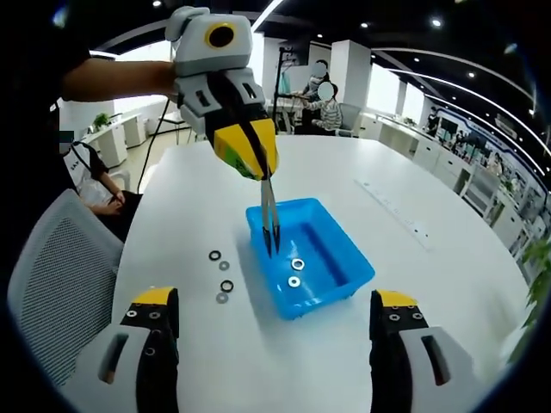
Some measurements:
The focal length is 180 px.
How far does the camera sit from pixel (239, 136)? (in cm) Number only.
13
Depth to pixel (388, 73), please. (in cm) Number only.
329
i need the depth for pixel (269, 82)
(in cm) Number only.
345
